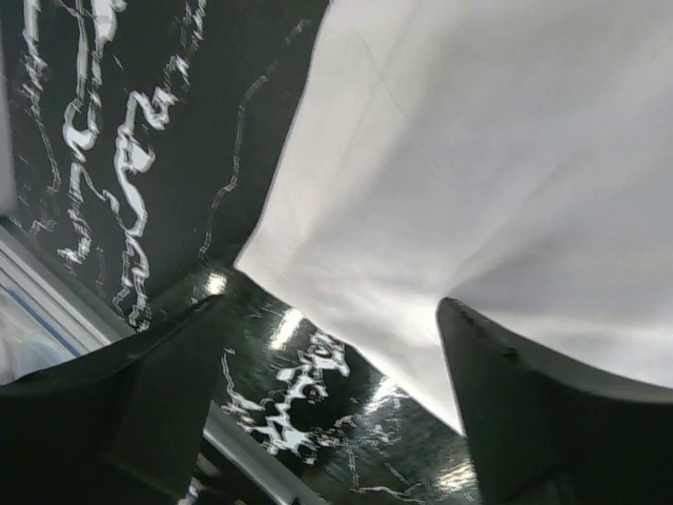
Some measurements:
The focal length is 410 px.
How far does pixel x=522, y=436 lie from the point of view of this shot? Somewhere near 7.7 centimetres.
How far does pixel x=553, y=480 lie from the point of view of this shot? Somewhere near 6.8 centimetres.
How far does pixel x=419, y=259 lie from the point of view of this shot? Somewhere near 15.3 centimetres.
